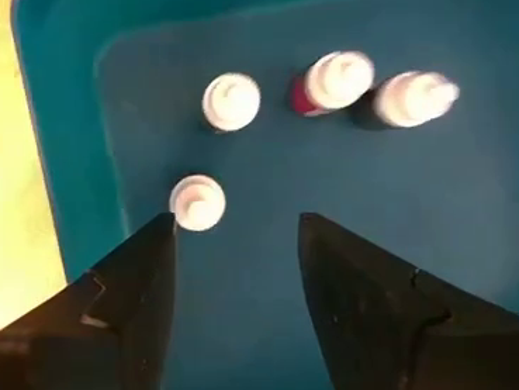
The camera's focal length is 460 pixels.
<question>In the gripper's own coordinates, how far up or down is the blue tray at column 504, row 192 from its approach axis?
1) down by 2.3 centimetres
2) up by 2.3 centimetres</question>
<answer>1</answer>
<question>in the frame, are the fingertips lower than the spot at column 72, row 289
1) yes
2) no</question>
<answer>2</answer>
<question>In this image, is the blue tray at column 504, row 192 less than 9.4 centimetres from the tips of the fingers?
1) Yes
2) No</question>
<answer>2</answer>
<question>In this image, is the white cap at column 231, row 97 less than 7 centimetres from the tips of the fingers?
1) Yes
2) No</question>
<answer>1</answer>
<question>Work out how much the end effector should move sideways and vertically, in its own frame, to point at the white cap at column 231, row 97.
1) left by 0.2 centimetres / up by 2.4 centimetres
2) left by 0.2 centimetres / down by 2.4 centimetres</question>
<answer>1</answer>
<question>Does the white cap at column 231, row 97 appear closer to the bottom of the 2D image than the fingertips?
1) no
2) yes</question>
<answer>1</answer>
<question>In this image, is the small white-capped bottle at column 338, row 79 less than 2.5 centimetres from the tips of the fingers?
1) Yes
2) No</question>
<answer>2</answer>
